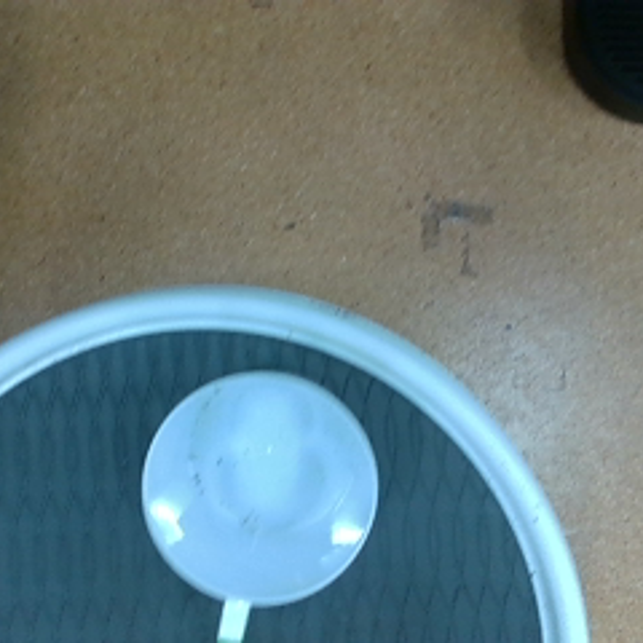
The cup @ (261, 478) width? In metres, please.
Maybe 0.072 metres.
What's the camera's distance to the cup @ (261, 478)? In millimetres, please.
Maybe 323 millimetres.
